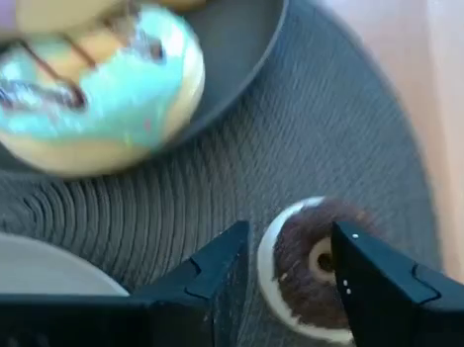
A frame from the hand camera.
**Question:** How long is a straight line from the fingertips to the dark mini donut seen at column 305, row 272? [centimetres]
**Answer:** 1.4 centimetres

